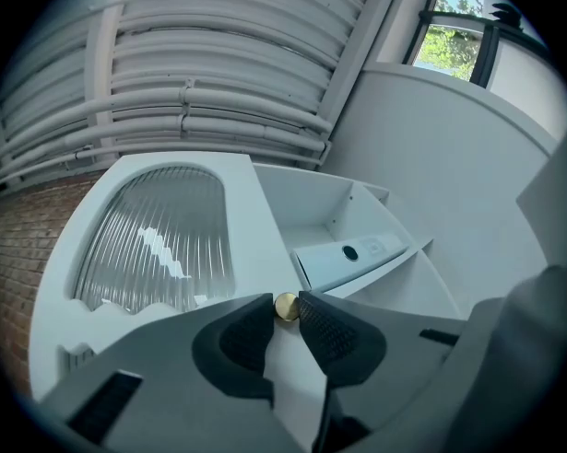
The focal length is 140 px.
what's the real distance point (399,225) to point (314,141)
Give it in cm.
89.6
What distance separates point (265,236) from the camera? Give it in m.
0.161
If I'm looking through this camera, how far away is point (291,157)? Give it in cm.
102.6
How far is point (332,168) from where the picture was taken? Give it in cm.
120.1
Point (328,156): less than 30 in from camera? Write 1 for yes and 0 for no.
0
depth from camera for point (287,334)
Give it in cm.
10.1
